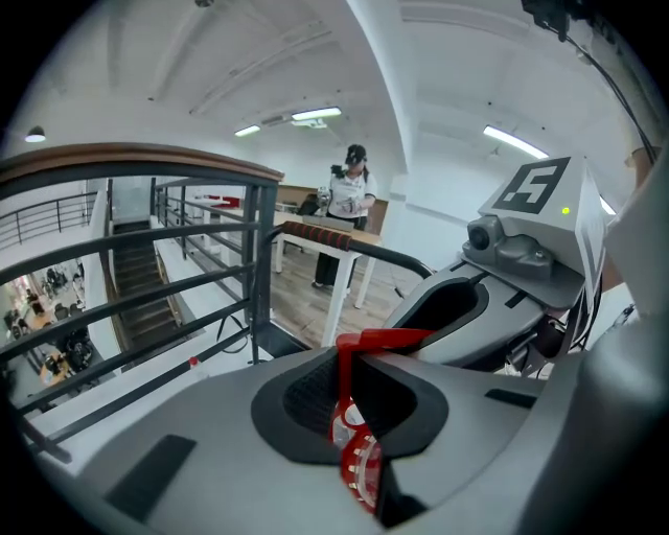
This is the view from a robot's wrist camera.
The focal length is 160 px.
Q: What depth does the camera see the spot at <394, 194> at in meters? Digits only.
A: 3.58
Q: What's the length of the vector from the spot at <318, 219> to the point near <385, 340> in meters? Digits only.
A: 1.19
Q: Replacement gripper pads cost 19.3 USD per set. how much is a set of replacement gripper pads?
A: A set of replacement gripper pads costs 19.3 USD.
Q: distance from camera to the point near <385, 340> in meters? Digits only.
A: 0.09
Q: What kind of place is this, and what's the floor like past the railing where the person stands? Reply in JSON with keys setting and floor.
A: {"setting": "indoor upper level workspace", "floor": "wood-look"}
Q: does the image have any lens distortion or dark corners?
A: Yes, it's a wide fisheye-style view with curved lines and dark corners.
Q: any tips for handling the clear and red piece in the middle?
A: grip gently, avoid crushing it
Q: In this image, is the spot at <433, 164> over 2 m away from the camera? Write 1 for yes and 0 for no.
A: 1
